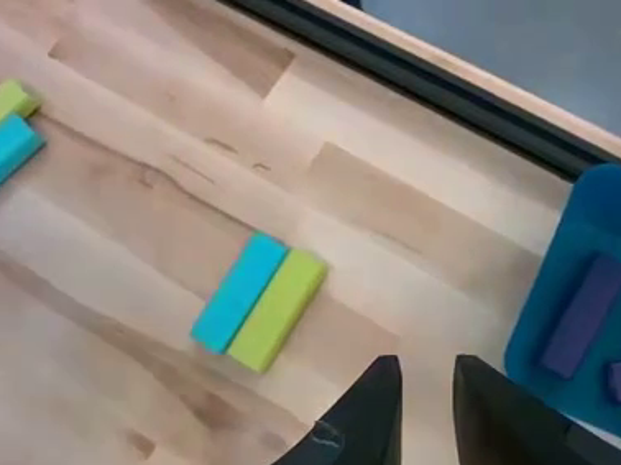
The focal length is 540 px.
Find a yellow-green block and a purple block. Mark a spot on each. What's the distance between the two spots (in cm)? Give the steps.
Yellow-green block: at (285, 298), depth ≈ 32.2 cm
Purple block: at (603, 285), depth ≈ 31.0 cm
Difference in the image plane ≈ 18.8 cm
Depth difference = 32.2 − 31.0 = 1.2 cm
Distance = √(difference in the image plane² + depth difference²) = √(18.8² + 1.2²) = 18.8 cm
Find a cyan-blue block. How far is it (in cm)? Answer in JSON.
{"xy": [7, 147], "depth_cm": 35.6}
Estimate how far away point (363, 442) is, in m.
0.069
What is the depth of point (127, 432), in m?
0.327
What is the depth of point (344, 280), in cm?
33.6
